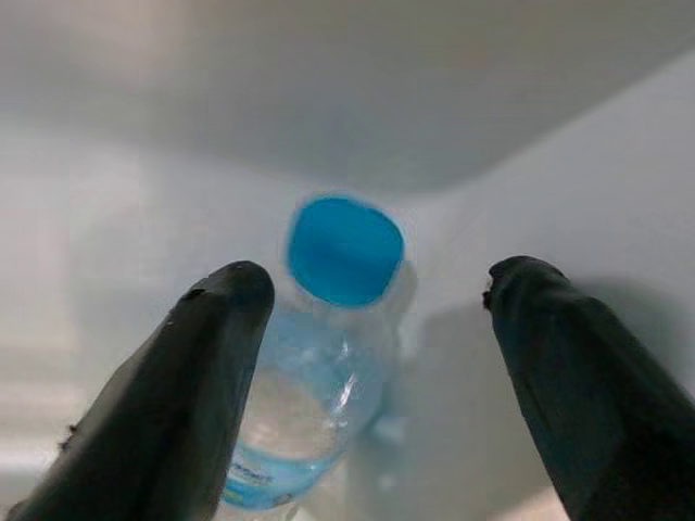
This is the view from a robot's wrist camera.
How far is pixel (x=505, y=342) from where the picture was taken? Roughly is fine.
9cm
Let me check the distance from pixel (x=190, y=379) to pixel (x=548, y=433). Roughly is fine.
6cm
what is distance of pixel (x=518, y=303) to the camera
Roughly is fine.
9cm
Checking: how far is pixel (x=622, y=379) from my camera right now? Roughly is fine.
6cm
